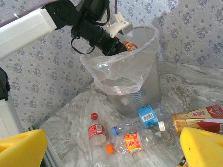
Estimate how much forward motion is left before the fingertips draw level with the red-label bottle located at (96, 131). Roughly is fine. About 0.29 metres.
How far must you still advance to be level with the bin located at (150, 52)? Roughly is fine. About 0.31 metres.
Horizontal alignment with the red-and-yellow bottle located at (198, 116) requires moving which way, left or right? Right.
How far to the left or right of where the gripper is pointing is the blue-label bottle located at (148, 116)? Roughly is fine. 0.12 metres right.
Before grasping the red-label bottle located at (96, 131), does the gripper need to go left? Yes.
